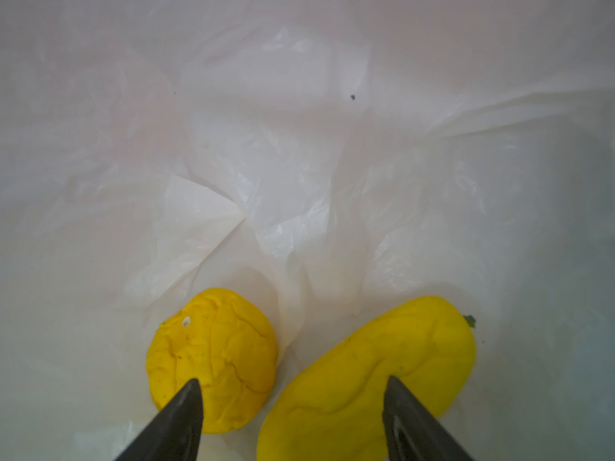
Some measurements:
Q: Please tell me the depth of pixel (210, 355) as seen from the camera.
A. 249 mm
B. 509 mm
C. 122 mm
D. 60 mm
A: C
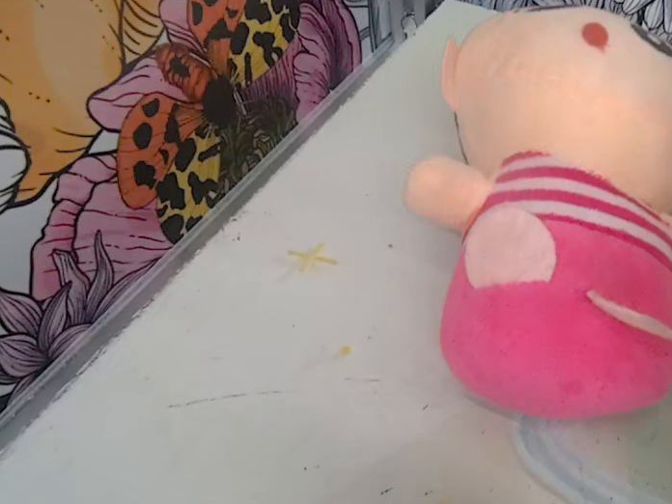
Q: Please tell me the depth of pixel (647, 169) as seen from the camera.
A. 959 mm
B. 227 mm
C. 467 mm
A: B
